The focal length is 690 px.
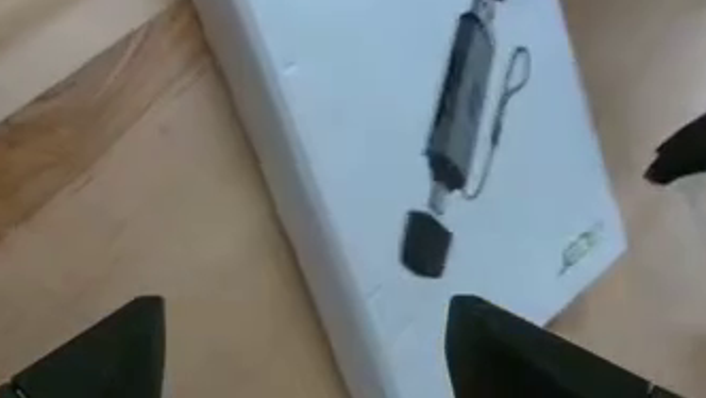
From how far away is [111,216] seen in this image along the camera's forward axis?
0.390 ft

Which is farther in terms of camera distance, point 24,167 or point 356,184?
point 356,184

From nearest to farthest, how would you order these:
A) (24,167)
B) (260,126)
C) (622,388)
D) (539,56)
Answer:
1. (622,388)
2. (24,167)
3. (260,126)
4. (539,56)

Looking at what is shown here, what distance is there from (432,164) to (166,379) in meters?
0.07

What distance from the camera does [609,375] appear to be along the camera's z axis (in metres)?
0.08

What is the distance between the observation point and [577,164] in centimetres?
17.6

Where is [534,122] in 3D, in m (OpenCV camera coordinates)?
(0.041, -0.018, 0.166)

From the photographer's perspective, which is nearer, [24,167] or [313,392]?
[24,167]

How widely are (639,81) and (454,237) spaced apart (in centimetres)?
10.9

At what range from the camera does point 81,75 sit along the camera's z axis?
0.378 ft

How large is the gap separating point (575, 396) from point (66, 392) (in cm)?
5.3

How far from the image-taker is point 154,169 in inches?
4.88

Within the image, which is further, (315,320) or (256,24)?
(315,320)

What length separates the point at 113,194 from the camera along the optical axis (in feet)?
0.39

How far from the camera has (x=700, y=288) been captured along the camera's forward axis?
0.818 feet

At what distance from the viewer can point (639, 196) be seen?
22.6 cm

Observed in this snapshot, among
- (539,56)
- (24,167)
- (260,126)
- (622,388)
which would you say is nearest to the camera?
(622,388)

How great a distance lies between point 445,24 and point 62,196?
3.34 inches

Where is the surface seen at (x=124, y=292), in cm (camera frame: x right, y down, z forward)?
(-4.2, 1.7, 12.1)

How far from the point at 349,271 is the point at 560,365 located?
57 millimetres

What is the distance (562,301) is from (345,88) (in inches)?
3.13

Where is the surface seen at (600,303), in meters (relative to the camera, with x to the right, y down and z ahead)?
(0.073, 0.031, 0.216)

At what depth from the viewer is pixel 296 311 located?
0.14m
